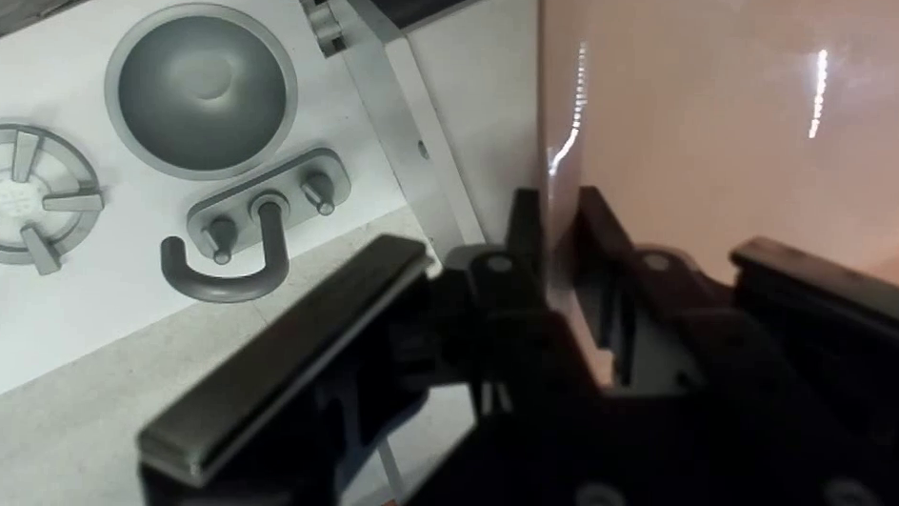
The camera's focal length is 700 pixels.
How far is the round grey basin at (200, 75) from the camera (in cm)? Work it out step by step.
Actual size ≈ 15.8 cm
Edges: (106, 91), (295, 91)
Apparent size = 295 - 106 = 189 px
Distance = focal length · actual size / apparent size = 700 · 15.8 / 189 = 58.5 cm
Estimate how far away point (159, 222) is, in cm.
64.6
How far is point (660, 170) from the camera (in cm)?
20.7
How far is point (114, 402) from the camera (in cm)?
124.6
